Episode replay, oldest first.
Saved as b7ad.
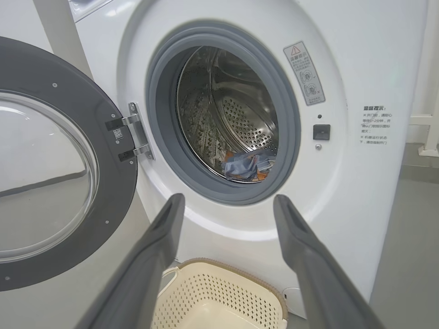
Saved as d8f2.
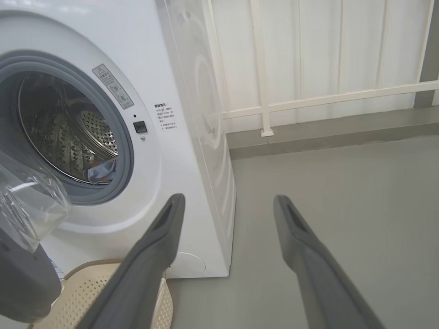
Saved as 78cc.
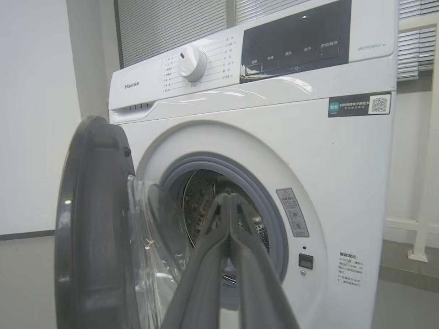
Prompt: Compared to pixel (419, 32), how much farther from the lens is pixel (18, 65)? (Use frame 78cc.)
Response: 0.371 meters

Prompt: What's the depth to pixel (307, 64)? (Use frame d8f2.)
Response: 1.052 meters

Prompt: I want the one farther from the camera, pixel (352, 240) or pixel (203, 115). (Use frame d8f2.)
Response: Pixel (352, 240)

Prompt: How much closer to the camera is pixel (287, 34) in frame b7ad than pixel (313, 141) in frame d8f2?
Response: 0.820 meters

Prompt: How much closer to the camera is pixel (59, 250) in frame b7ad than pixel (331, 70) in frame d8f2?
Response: 0.630 meters

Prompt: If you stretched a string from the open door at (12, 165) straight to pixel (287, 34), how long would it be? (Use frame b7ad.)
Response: 0.456 meters

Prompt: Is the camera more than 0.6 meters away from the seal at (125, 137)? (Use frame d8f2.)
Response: No

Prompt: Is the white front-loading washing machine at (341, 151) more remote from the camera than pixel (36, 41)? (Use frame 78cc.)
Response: No

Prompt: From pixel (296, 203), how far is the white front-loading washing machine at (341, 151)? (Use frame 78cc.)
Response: 0.097 meters

